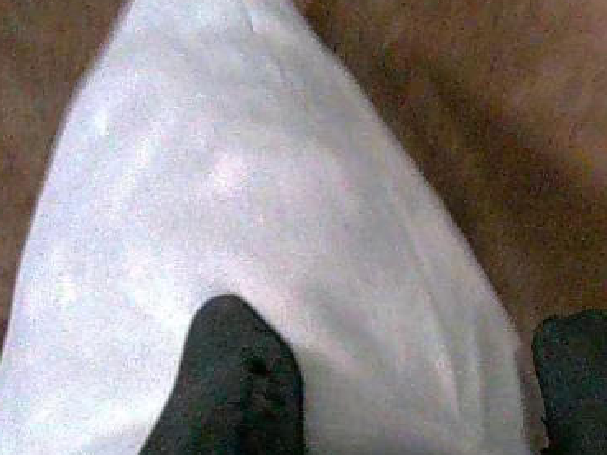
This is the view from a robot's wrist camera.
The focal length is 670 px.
**Question:** how far away is the surface at (518,454) from the surface at (22,138)
Answer in a sentence.
**Answer:** The estimated distance from the surface at (518,454) to the surface at (22,138) is 0.343 m.

**Question:** how far away is the surface at (507,376) from the surface at (295,275)
Answer in a sentence.
**Answer:** The estimated distance from the surface at (507,376) to the surface at (295,275) is 0.034 m.

**Question:** how far away is the surface at (208,273) from the surface at (561,404)
Answer in a sentence.
**Answer:** The estimated distance from the surface at (208,273) to the surface at (561,404) is 0.058 m.

**Question:** Give me the depth of the surface at (188,416). Tell me briefly.
**Answer:** The surface at (188,416) sits 0.073 m from the camera.

**Question:** Pick the nearer of the surface at (561,404) and the surface at (295,275). Answer in a sentence.
**Answer:** Looking at the surface at (561,404) and the surface at (295,275), the camera sits closer to the surface at (561,404).

**Question:** Is the surface at (507,376) farther from the camera than the surface at (22,138), or is it the other way around? Answer in a sentence.
**Answer:** Depth comparison of the surface at (507,376) and the surface at (22,138): the farther is the surface at (22,138).

